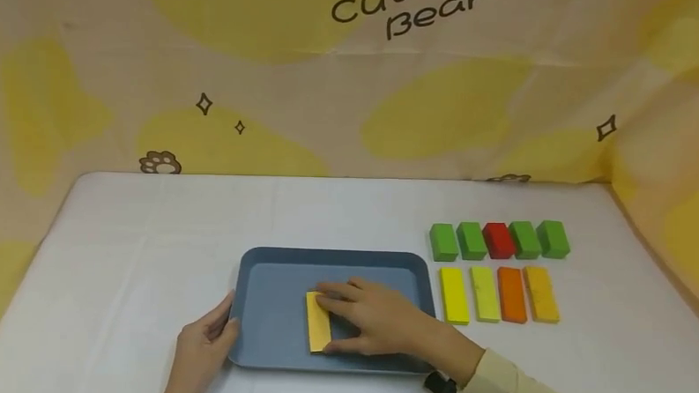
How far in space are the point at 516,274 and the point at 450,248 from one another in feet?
0.354

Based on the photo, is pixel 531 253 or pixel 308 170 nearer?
pixel 531 253

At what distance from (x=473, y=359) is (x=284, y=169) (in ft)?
1.518

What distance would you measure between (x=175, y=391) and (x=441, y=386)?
308 mm

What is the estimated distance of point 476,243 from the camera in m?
0.681

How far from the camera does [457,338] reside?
1.579 ft

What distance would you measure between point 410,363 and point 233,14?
0.545m

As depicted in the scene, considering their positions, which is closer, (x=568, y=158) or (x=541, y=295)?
(x=541, y=295)

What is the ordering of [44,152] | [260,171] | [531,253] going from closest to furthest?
1. [44,152]
2. [531,253]
3. [260,171]

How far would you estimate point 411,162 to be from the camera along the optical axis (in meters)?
0.744

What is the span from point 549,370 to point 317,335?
0.961 feet

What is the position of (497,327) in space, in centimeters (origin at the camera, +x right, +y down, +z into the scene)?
(20.2, 20.1, 59.8)

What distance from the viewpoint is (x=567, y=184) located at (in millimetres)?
807

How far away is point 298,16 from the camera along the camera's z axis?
52.3 cm

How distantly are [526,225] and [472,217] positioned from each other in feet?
0.269

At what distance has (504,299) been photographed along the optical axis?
25.00 inches

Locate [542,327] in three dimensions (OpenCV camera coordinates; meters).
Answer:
(0.262, 0.199, 0.599)

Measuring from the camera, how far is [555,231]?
2.282 feet

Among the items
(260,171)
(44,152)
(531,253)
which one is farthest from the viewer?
(260,171)

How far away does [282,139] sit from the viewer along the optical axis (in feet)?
2.287

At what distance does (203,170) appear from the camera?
0.740 meters

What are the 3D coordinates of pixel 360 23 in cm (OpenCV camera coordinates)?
(1.3, -24.5, 53.7)

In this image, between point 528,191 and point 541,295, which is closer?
point 541,295
